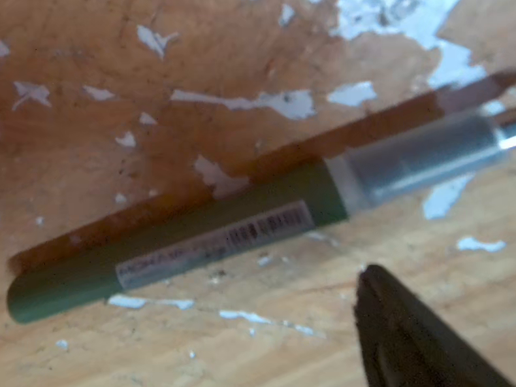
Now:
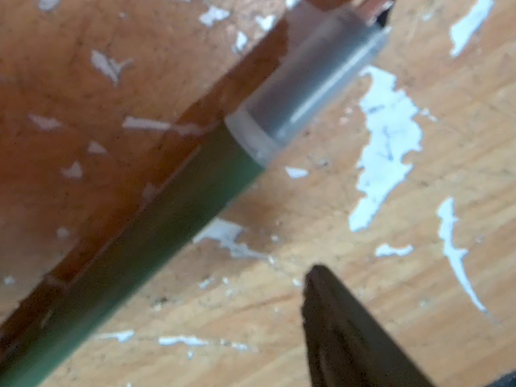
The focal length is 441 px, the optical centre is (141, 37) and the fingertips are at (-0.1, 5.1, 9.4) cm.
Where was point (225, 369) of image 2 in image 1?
[290, 351]
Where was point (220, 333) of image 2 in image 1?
[282, 314]
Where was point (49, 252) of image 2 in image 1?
[109, 215]
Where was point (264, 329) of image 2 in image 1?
[330, 315]
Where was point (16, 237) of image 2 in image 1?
[79, 199]
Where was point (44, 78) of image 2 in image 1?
[95, 52]
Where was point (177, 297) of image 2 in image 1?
[235, 272]
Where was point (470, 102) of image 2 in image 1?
out of view
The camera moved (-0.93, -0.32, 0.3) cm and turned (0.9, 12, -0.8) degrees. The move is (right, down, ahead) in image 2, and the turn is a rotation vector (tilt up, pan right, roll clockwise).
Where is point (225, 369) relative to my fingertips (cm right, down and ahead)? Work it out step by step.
In image 1: (290, 351)
Lens distortion: small
Corrected for the turn = (290, 351) rotated by (-0.9, -12, 0.8) degrees = (189, 348)
Disparity in x = 189 − 225 = -36 px
Pixels from centre = 189 − 141 = 48 px
Depth = (focal length × move right − pixels from centre × move ahead) / disparity = (441 × (-0.93) − 48 × 0.3) / (-36) = (-410.13 − 14.4) / (-36) = -424.53 / (-36) = 11.8 cm
Right of the camera ≈ 2.2 cm
Down from the camera ≈ 8.3 cm
From the fingertips = (right, down, depth) − fingertips = (2.2, 8.3, 11.8) − (-0.1, 5.1, 9.4) = (2.3, 3.2, 2.4) cm
Would the fingertips close on that exact spot? no
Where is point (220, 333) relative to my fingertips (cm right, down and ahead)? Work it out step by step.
In image 1: (282, 314)
Lens distortion: small
Corrected for the turn = (282, 314) rotated by (-0.9, -12, 0.8) degrees = (182, 313)
Disparity in x = 182 − 220 = -38 px
Pixels from centre = 182 − 141 = 41 px
Depth = (focal length × move right − pixels from centre × move ahead) / disparity = (441 × (-0.93) − 41 × 0.3) / (-38) = (-410.13 − 12.3) / (-38) = -422.43 / (-38) = 11.1 cm
Right of the camera ≈ 2.0 cm
Down from the camera ≈ 7.0 cm
From the fingertips = (right, down, depth) − fingertips = (2.0, 7.0, 11.1) − (-0.1, 5.1, 9.4) = (2.1, 1.9, 1.7) cm
Would the fingertips close on that exact spot? no
